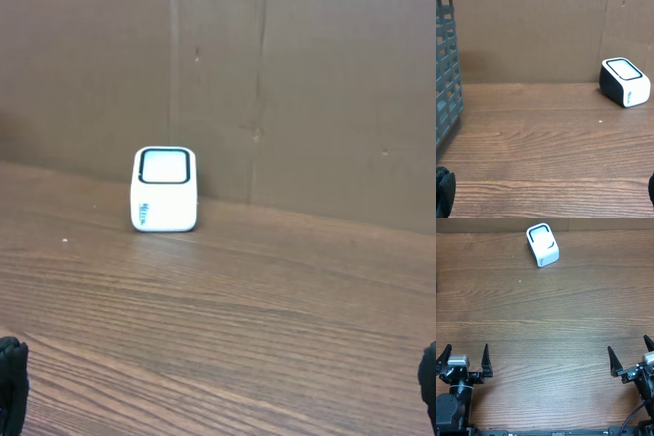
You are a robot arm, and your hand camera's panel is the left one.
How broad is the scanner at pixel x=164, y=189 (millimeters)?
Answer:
91 mm
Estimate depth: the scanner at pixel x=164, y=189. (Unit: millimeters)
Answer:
532 mm
